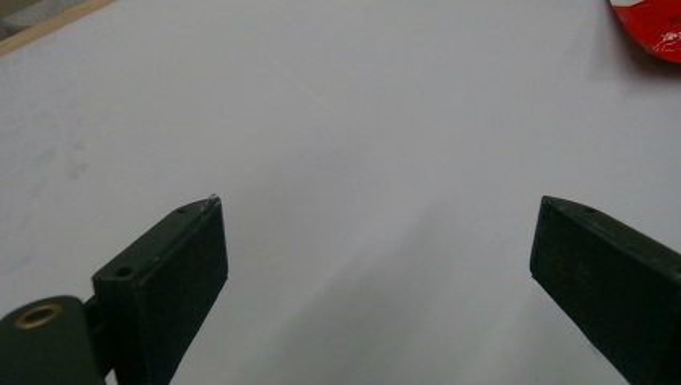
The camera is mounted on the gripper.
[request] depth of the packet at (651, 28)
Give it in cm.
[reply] 18.8 centimetres
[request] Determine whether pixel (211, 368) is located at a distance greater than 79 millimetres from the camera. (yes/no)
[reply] yes
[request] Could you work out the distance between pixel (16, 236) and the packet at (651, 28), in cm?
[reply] 35.7 centimetres
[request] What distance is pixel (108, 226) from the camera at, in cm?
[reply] 17.8 centimetres
